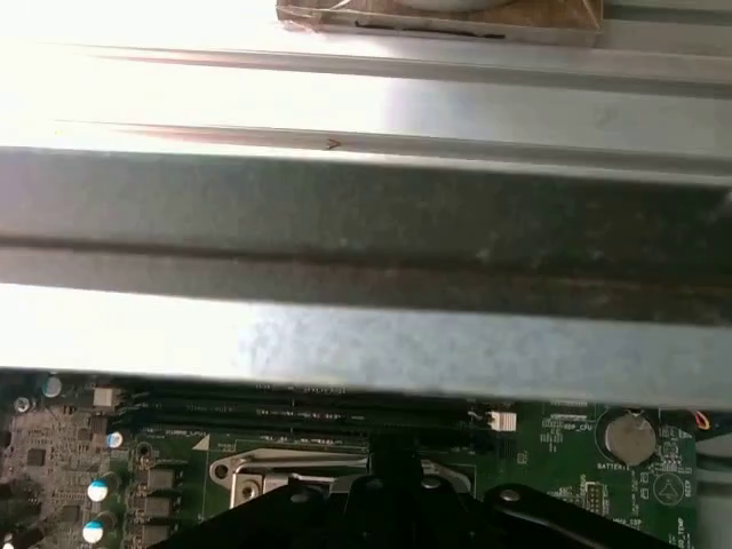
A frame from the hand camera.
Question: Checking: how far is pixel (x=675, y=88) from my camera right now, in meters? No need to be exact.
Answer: about 0.22 meters

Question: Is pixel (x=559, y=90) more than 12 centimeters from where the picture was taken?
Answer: yep

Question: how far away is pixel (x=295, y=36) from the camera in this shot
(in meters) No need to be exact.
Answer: about 0.22 meters

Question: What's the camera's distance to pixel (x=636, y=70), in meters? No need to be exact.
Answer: about 0.22 meters

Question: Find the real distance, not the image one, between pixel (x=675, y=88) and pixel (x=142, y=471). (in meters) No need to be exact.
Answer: about 0.30 meters

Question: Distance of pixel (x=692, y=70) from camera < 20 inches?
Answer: yep

